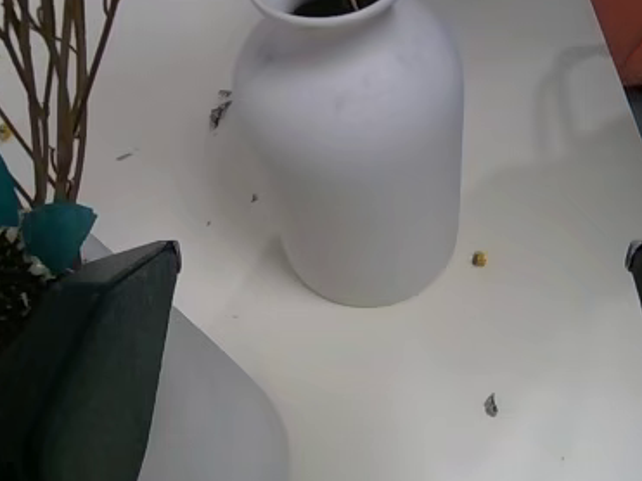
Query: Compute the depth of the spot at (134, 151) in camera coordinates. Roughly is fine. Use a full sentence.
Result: The spot at (134, 151) has a depth from the camera of 348 mm.
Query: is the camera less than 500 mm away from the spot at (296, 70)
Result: yes
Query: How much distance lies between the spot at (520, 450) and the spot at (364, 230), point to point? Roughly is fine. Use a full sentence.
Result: From the spot at (520, 450) to the spot at (364, 230) it is 97 mm.
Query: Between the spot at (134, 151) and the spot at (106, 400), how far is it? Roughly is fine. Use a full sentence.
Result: As the crow flies, the spot at (106, 400) to the spot at (134, 151) is 288 mm.
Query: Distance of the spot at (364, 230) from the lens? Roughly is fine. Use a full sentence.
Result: The distance between the camera and the spot at (364, 230) comes out to 238 mm.
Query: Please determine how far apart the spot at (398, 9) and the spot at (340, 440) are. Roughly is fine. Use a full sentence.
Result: distance from the spot at (398, 9) to the spot at (340, 440) is roughly 154 mm
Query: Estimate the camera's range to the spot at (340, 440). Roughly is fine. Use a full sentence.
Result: From the lens, the spot at (340, 440) is about 255 mm away.
